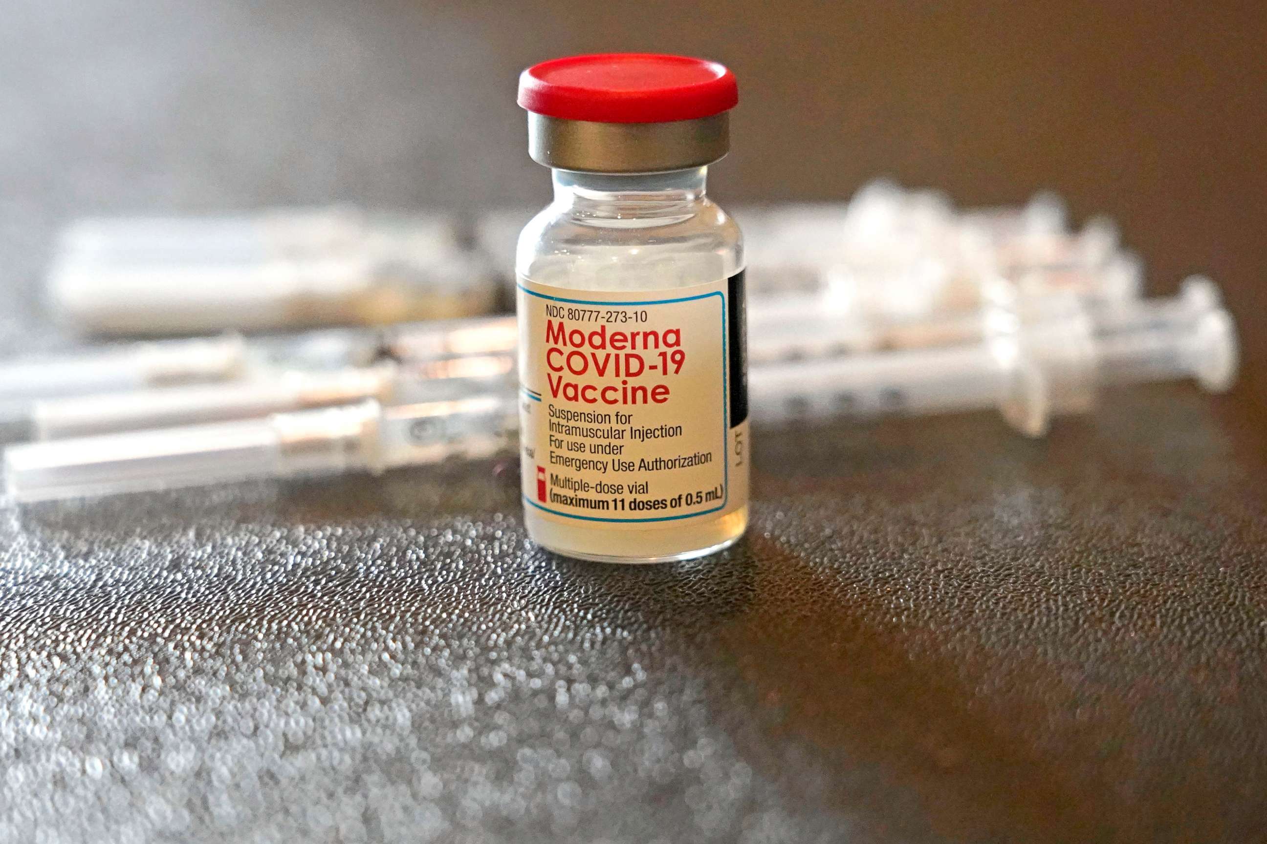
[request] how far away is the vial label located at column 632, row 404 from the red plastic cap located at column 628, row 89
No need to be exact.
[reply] A string stretched from the red plastic cap located at column 628, row 89 to the vial label located at column 632, row 404 would measure 3cm.
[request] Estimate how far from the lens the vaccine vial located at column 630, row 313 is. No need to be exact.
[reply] Relative to the camera, the vaccine vial located at column 630, row 313 sits at a depth of 21cm.
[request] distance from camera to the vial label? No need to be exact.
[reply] The vial label is at a depth of 21cm.
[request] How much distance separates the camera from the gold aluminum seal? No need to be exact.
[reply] Relative to the camera, the gold aluminum seal sits at a depth of 20cm.
